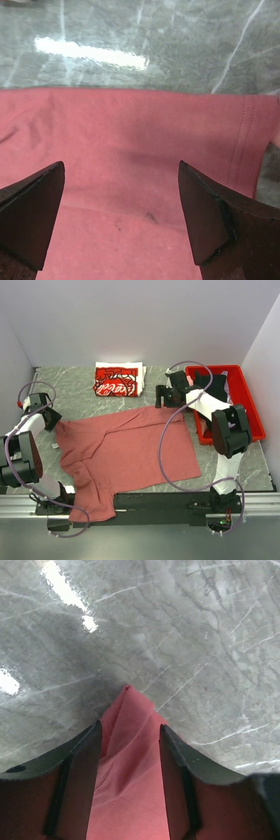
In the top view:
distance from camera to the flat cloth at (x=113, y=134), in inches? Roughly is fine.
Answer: Approximately 8in.
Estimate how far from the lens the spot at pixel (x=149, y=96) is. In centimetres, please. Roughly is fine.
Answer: Approximately 18cm.
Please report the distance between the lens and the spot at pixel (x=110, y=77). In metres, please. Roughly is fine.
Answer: Approximately 0.19m.
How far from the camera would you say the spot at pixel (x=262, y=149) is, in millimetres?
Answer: Approximately 174mm.
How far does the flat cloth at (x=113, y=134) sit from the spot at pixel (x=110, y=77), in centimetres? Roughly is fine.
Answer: Approximately 5cm.
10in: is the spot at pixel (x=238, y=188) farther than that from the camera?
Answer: No.
